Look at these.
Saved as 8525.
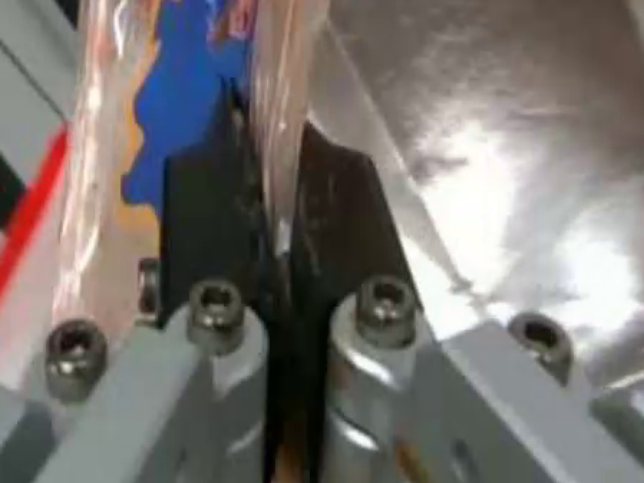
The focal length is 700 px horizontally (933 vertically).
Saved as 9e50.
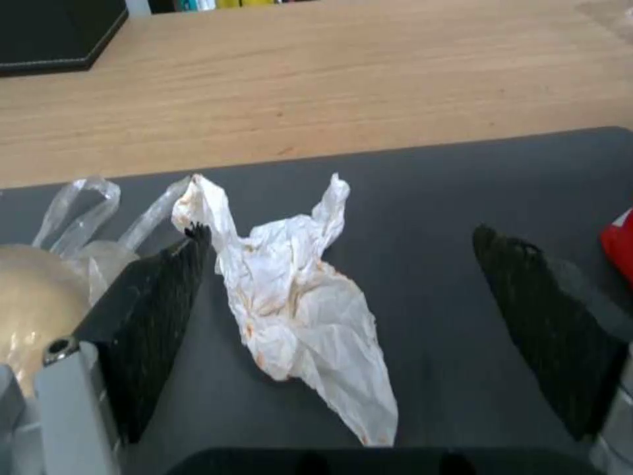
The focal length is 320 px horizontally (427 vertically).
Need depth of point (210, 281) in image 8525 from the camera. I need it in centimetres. 9.6 centimeters.
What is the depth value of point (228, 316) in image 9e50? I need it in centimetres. 14.6 centimeters.
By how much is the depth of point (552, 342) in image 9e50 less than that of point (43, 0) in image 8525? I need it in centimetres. 114.9 centimeters.
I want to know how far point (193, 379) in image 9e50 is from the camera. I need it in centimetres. 13.1 centimeters.
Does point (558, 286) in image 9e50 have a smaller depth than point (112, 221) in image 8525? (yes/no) Yes.
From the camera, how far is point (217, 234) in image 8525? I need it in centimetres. 10.5 centimeters.
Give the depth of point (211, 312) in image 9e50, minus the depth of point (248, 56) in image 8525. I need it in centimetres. 2.2 centimeters.
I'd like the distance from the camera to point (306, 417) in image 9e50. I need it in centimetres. 12.3 centimeters.
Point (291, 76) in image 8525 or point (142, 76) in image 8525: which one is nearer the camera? Point (291, 76) in image 8525.
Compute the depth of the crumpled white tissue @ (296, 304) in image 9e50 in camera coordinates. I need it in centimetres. 13.1 centimeters.
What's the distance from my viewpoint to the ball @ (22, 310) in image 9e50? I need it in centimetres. 9.8 centimeters.
